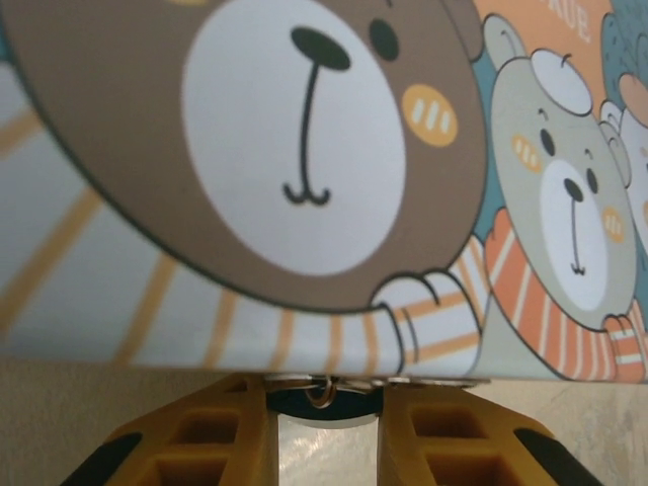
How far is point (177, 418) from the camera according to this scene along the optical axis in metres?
0.066

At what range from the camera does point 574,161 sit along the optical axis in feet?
0.236

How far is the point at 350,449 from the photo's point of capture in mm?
123

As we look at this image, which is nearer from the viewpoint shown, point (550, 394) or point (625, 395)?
point (550, 394)

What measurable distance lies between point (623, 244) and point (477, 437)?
48 millimetres

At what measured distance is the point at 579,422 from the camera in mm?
199

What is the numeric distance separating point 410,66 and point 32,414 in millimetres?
98

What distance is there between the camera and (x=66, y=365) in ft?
0.284

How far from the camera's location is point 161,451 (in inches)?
2.29

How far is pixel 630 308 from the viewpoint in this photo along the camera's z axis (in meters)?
0.073

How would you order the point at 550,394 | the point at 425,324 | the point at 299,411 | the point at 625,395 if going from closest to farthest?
the point at 425,324 < the point at 299,411 < the point at 550,394 < the point at 625,395

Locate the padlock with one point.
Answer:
(324, 405)

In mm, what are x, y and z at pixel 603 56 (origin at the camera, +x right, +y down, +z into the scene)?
(64, -42, 88)

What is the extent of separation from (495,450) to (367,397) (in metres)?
0.024

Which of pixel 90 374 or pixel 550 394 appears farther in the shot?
pixel 550 394

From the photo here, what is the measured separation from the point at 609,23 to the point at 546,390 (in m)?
0.160

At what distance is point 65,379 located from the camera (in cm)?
8.6

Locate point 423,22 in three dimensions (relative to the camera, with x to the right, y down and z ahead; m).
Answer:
(0.015, -0.031, 0.056)
